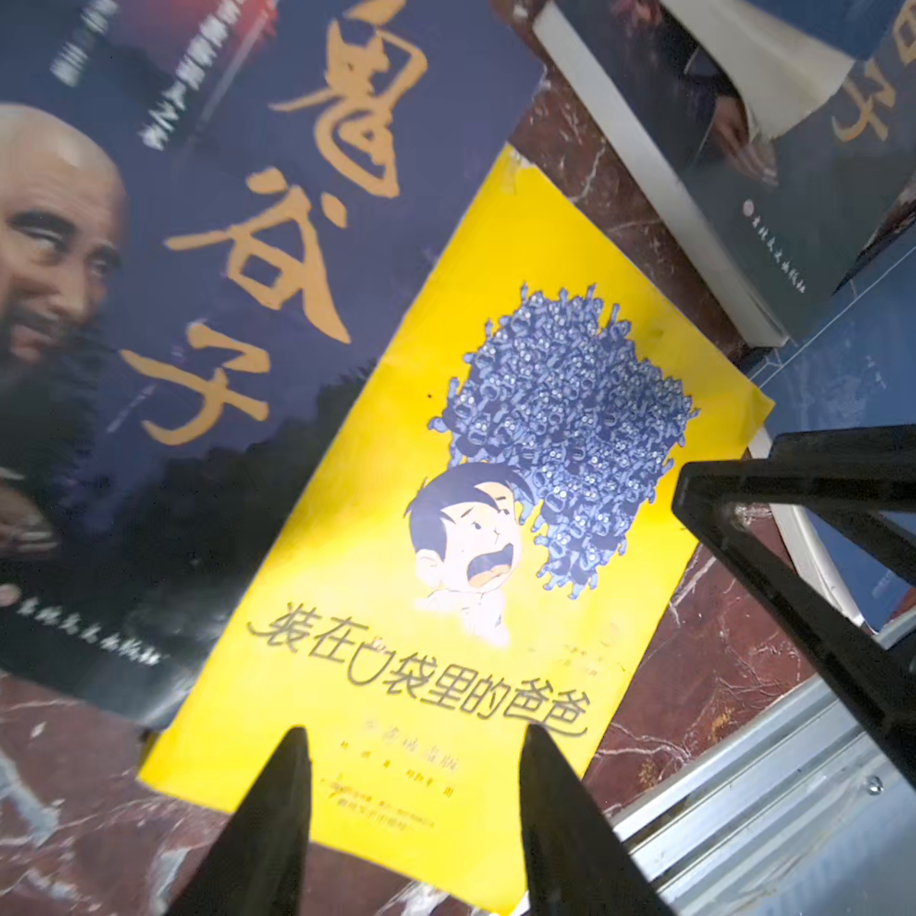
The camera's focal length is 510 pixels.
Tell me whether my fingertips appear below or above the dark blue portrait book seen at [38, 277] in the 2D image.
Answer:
below
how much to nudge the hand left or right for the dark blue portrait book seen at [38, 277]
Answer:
9.1 centimeters left
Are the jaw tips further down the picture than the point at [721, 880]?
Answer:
no
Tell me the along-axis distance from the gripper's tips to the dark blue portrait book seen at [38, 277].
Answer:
approx. 6.7 centimeters
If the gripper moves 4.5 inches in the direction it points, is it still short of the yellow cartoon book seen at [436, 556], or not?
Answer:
no
